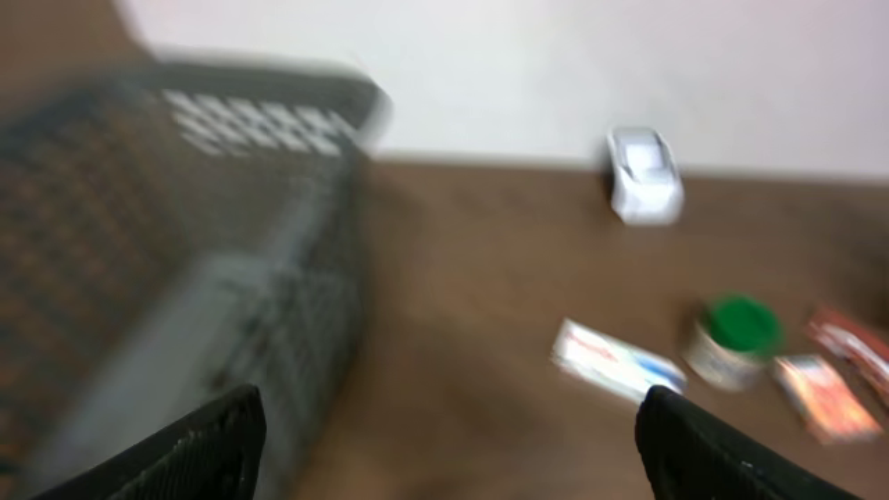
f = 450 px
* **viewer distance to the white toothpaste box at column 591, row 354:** 49 cm
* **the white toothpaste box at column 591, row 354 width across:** 5 cm
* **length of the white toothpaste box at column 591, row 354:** 14 cm
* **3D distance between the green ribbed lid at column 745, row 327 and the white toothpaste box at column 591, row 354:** 15 cm
